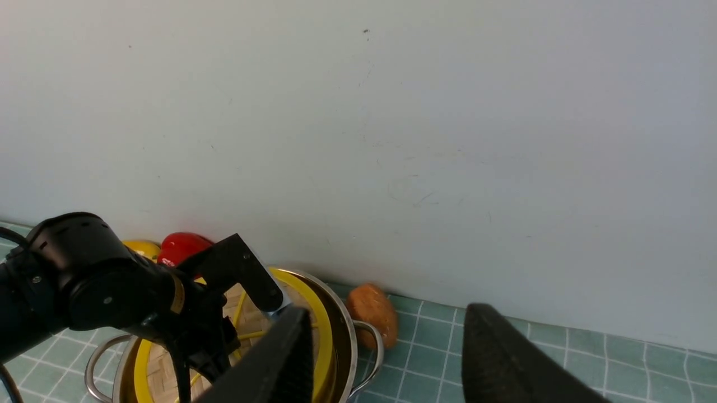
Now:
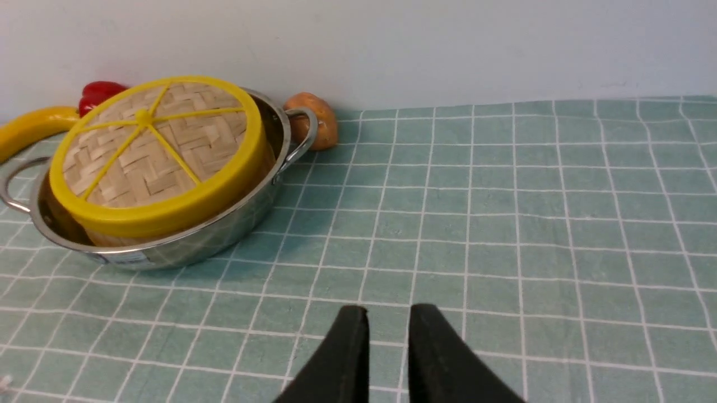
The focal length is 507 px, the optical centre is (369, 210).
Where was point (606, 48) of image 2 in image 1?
[665, 313]
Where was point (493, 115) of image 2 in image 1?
[546, 338]
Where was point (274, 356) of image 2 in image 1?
out of view
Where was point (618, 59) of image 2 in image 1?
[674, 322]
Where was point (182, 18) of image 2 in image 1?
[268, 210]
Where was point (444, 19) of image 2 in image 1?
[514, 262]
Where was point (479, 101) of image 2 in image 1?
[534, 318]
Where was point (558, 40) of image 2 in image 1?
[620, 298]
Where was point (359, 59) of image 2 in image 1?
[426, 267]
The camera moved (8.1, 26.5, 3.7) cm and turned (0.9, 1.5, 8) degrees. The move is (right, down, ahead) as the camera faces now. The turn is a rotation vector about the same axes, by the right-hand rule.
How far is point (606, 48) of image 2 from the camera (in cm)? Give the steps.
Same point in image 1: (665, 313)
Lens distortion: small
With the camera's turn undone = (665, 313) rotated by (-0.9, -1.5, -8) degrees = (660, 279)
Parallax in y = 279 - 48 = 231 px
Pixels from centre = 279 - 210 = 69 px
Depth = (focal length · move down - pixels from centre · move ahead) / parallax = (507 · 26.5 - 69 · 3.7) / 231 = (13435.5 - 255.3) / 231 = 13180.2 / 231 = 57.1 cm
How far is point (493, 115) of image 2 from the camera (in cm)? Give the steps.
Same point in image 1: (546, 338)
Lens distortion: small
With the camera's turn undone = (546, 338) rotated by (-0.9, -1.5, -8) degrees = (548, 320)
Parallax in y = 320 - 115 = 205 px
Pixels from centre = 320 - 210 = 110 px
Depth = (focal length · move down - pixels from centre · move ahead) / parallax = (507 · 26.5 - 110 · 3.7) / 205 = (13435.5 - 407) / 205 = 13028.5 / 205 = 63.6 cm
